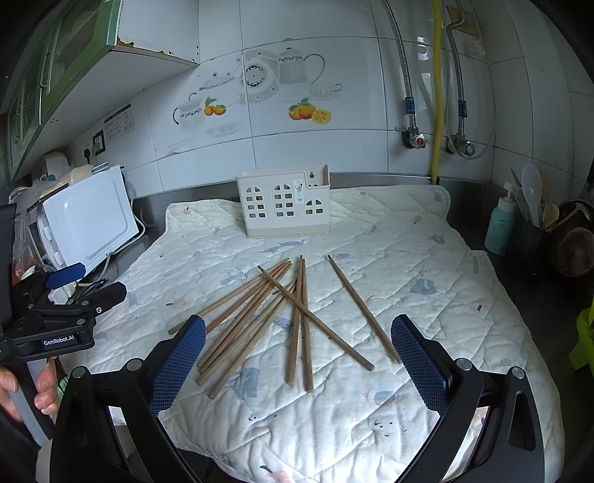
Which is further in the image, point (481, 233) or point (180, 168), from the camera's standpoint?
point (180, 168)

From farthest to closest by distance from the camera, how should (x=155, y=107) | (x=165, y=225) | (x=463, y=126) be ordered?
(x=165, y=225) → (x=155, y=107) → (x=463, y=126)

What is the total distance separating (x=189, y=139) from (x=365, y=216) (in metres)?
0.52

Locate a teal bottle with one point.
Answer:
(501, 226)

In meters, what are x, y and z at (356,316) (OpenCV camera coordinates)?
(0.078, 0.082, 0.282)

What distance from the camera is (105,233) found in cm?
49.3

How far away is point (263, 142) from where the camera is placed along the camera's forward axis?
519 mm

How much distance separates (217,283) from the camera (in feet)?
1.22

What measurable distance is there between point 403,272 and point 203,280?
34.4cm

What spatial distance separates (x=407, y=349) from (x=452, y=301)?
10.02 inches

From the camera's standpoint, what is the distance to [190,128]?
51.5cm

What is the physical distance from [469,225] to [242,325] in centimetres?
60.5

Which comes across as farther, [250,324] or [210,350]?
[250,324]

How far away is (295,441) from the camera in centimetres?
15.1

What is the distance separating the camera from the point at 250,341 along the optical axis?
262 millimetres

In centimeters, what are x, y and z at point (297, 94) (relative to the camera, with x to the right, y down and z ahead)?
(0.2, -37.3, 44.5)

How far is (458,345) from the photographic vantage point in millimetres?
207

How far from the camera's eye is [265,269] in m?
0.39
